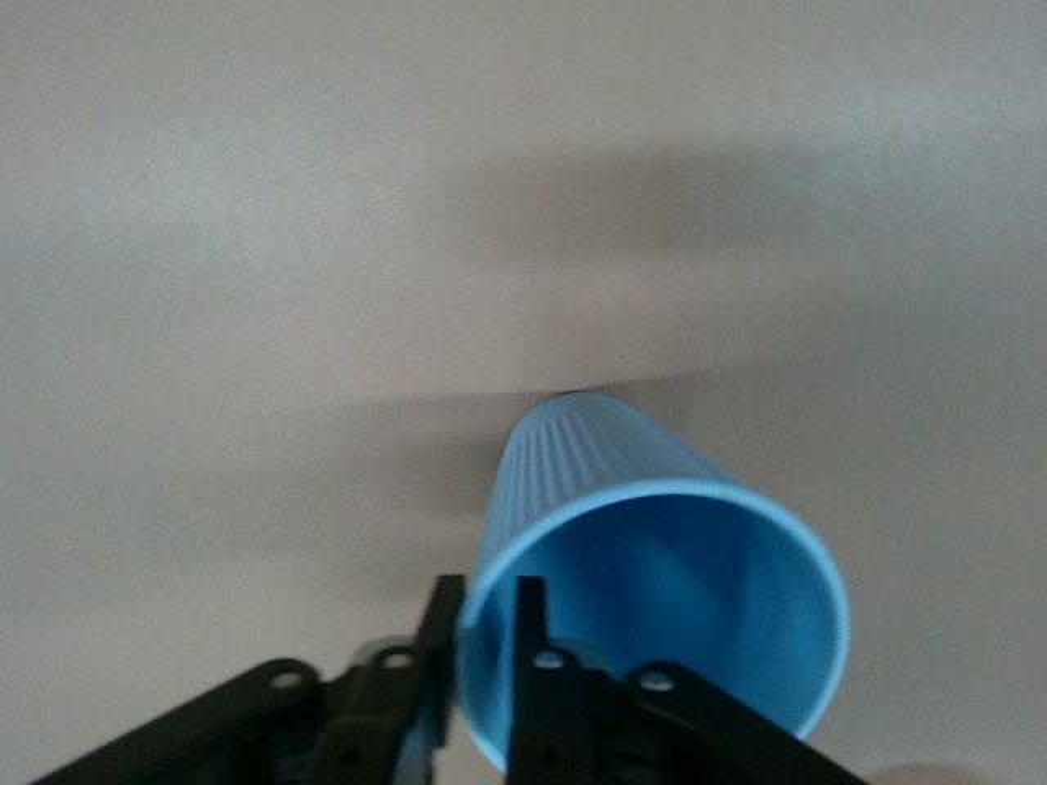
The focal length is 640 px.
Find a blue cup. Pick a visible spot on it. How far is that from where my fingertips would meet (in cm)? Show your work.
Where the fingertips would meet: at (488, 639), depth ≈ 16.4 cm
Blue cup: at (666, 563), depth ≈ 20.1 cm
Ahead = object depth − fingertip depth = 20.1 − 16.4 = 3.7 cm
Right of the fingertips ≈ 5.4 cm
Down from the fingertips ≈ -1.0 cm
Distance = √(ahead² + right² + down²) = √(3.7² + 5.4² + (-1.0)²) = 6.6 cm
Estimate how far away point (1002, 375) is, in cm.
22.4
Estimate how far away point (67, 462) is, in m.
0.226
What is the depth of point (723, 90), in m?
0.196
